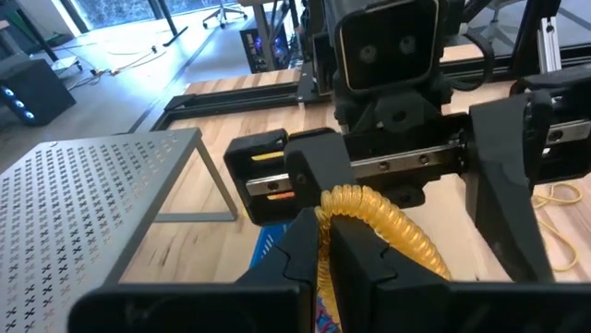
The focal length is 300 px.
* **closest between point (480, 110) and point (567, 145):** Point (480, 110).
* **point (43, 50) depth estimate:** 391.1cm.
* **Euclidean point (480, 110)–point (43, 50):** 533.8cm.
